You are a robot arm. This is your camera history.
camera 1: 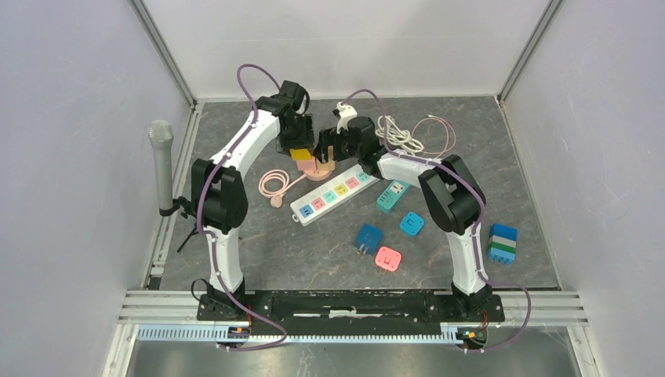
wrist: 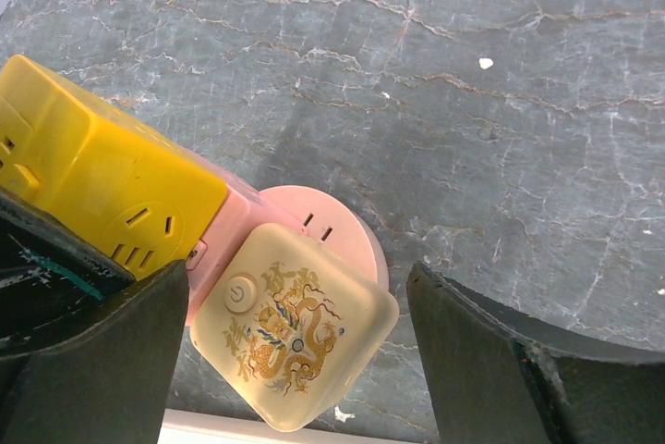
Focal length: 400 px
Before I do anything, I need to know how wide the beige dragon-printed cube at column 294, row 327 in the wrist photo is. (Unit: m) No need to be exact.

0.06

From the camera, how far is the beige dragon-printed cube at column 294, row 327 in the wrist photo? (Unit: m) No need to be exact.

0.13

